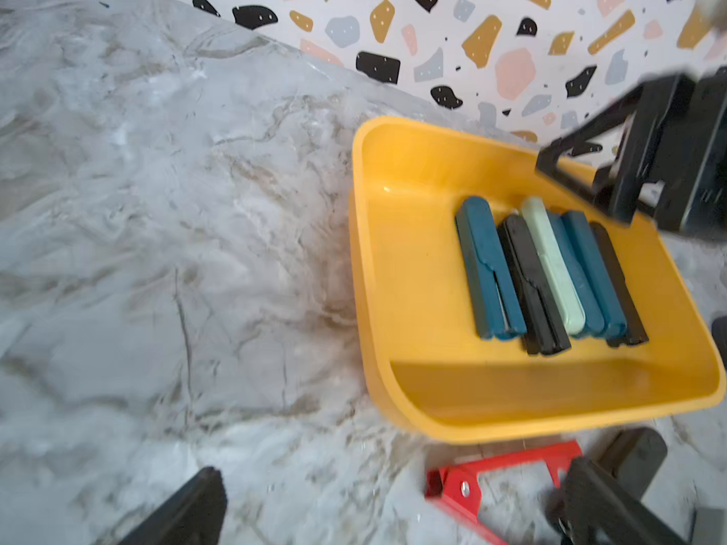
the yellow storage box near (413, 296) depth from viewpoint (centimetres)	30.5
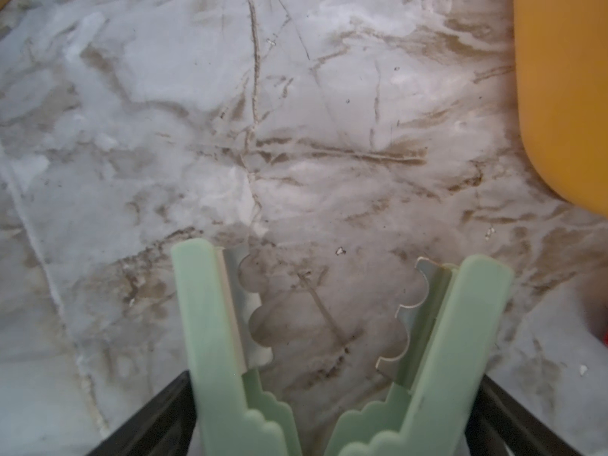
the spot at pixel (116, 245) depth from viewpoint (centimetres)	12.1
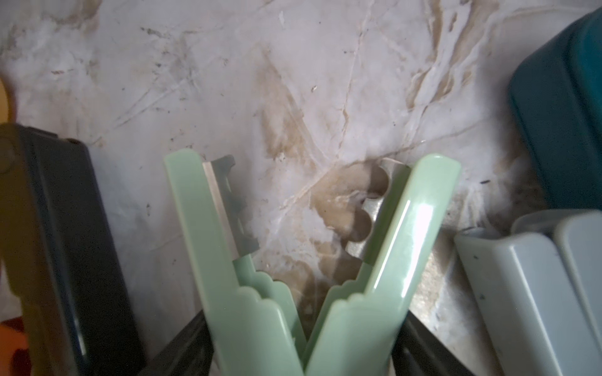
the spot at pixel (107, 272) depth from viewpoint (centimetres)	10.7
